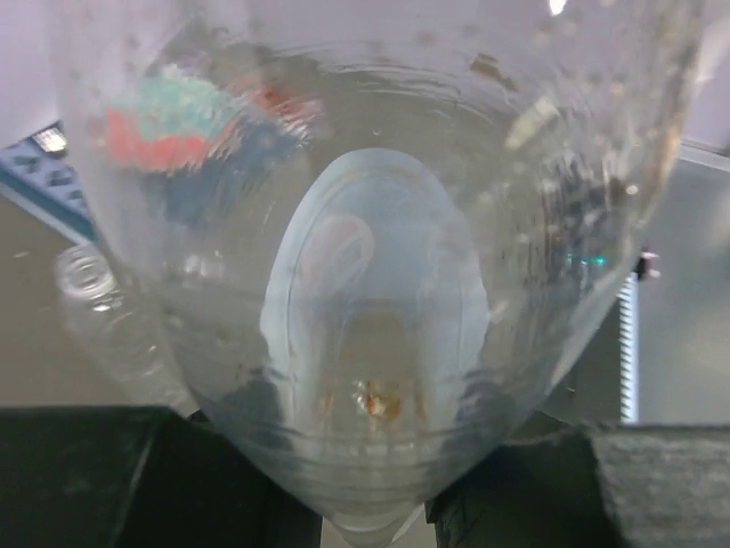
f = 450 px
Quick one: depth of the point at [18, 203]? 22.1 inches
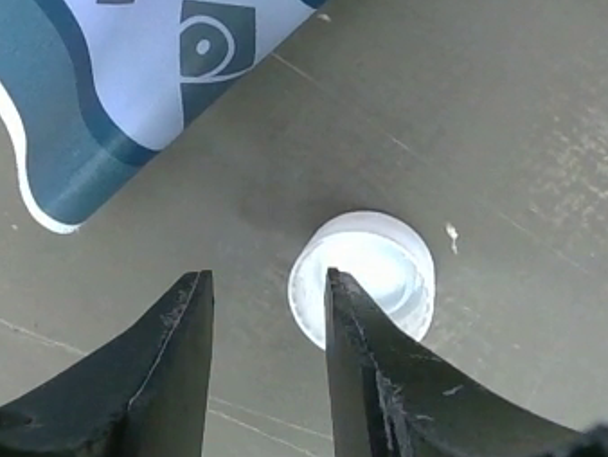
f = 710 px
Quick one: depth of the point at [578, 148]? 5.6 inches
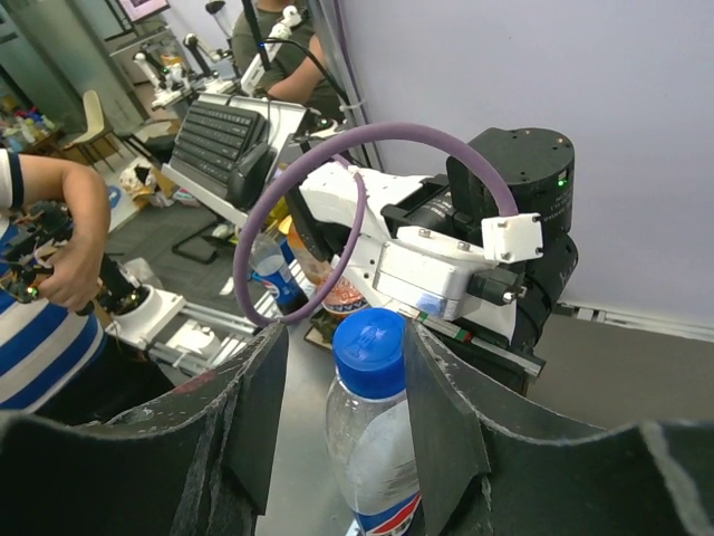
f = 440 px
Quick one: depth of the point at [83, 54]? 169.3 inches
